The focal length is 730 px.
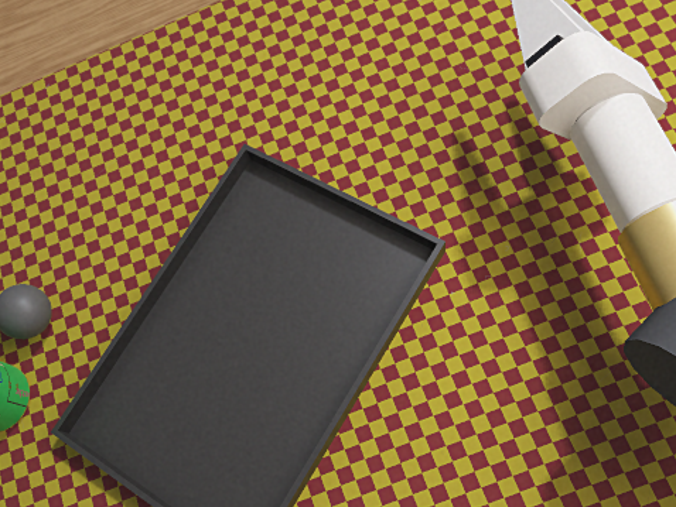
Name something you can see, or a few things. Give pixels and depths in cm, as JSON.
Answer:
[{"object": "tray", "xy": [249, 352], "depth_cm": 53.4}, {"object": "ball", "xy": [21, 311], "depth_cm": 53.2}]

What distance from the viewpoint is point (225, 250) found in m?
0.565

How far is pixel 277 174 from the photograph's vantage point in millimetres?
582

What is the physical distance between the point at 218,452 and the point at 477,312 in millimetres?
209

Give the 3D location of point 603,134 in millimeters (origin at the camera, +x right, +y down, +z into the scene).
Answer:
(150, -67, 429)

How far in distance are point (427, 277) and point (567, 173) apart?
0.131 metres

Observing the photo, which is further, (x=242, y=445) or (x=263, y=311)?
(x=263, y=311)

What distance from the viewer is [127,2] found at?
71.84 inches

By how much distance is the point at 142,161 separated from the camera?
0.609 metres

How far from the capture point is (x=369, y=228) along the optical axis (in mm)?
555

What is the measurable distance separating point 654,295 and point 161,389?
0.336 metres

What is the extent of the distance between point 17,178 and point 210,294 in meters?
0.213

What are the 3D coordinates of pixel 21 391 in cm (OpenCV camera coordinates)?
(-23.7, 10.4, 53.5)

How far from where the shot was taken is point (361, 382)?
0.497 meters

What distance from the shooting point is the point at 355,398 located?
0.507m

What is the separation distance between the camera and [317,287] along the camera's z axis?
0.544 metres
